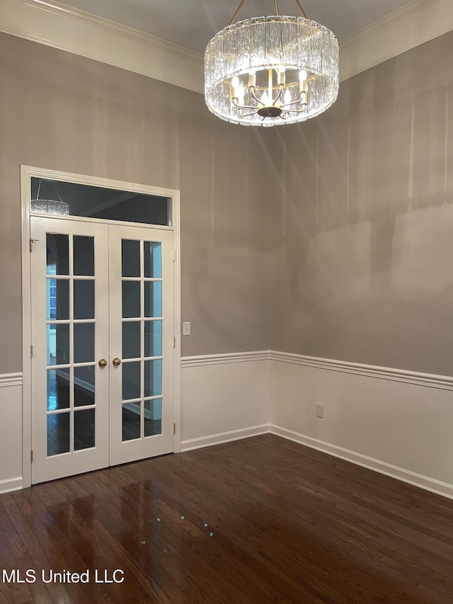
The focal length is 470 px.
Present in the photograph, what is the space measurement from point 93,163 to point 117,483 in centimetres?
253

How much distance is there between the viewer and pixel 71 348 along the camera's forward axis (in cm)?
372

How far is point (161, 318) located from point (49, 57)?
2.25 metres

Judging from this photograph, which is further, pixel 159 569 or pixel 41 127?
pixel 41 127

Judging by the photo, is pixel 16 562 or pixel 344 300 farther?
pixel 344 300

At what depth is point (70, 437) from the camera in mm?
3711

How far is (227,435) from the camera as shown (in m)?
4.58

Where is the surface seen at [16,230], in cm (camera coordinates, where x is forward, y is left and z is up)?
(346, 155, 53)

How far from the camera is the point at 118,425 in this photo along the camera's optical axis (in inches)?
155

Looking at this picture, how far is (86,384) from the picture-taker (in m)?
3.79

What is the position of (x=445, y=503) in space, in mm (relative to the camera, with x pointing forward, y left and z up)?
(3252, -1523, -1403)

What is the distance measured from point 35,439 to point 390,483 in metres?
2.72

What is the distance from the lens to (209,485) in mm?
3553

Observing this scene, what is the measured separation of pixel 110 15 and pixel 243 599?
4.10 metres

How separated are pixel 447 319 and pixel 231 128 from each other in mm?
2697

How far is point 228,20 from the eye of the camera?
3.78 m

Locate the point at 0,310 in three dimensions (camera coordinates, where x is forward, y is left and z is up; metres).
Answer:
(3.41, 1.65, -0.06)

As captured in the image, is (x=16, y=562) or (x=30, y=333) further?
(x=30, y=333)

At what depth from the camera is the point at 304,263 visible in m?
4.53

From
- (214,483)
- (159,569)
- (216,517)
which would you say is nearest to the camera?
(159,569)

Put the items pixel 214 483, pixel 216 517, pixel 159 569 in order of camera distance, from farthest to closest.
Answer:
pixel 214 483, pixel 216 517, pixel 159 569

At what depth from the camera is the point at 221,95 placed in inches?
112

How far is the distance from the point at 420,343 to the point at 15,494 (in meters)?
3.18
